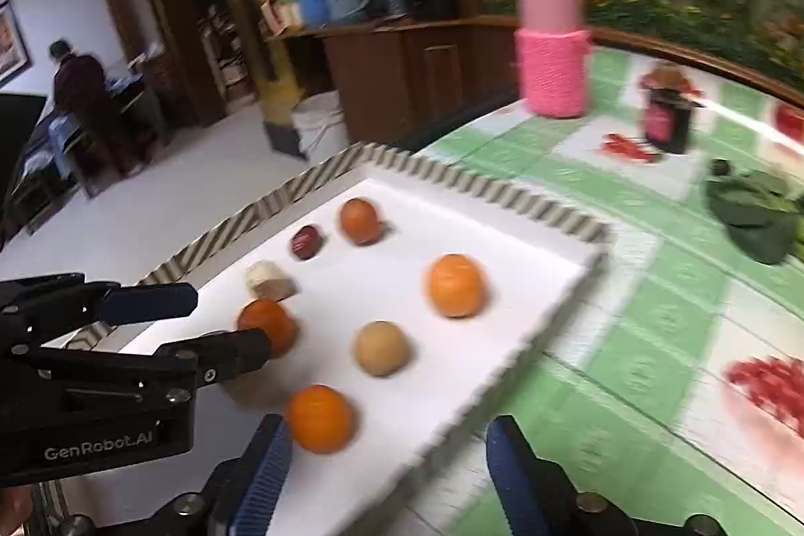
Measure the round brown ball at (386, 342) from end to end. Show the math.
Physical span ≈ 2.7 cm
Edges: (361, 368), (400, 329)
Span in the image = √((400 − 361)² + (368 − 329)²) = 55 px
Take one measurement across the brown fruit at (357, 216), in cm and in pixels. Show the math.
Physical span ≈ 3.3 cm
Edges: (349, 200), (370, 243)
Span in the image = √((370 − 349)² + (243 − 200)²) = 48 px
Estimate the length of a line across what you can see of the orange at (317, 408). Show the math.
Physical span ≈ 3.2 cm
Edges: (309, 385), (332, 451)
Span in the image = √((332 − 309)² + (451 − 385)²) = 70 px
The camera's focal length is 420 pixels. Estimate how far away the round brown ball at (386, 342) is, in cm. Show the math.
Depth = focal length × physical span ÷ span in the image = 420 × 2.7 ÷ 55 = 20.6 cm
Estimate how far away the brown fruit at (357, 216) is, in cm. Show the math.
Depth = focal length × physical span ÷ span in the image = 420 × 3.3 ÷ 48 = 28.9 cm
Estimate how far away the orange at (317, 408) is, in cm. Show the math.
Depth = focal length × physical span ÷ span in the image = 420 × 3.2 ÷ 70 = 19.2 cm
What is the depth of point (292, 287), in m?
0.272
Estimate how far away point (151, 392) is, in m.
0.104
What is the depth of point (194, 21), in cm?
262.3
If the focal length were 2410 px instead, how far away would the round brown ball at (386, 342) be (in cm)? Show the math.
Depth = focal length × physical span ÷ span in the image = 2410 × 2.7 ÷ 55 = 118.3 cm
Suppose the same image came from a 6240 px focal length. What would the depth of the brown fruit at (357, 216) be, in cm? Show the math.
Depth = focal length × physical span ÷ span in the image = 6240 × 3.3 ÷ 48 = 429.0 cm
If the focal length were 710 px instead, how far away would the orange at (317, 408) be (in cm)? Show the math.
Depth = focal length × physical span ÷ span in the image = 710 × 3.2 ÷ 70 = 32.5 cm
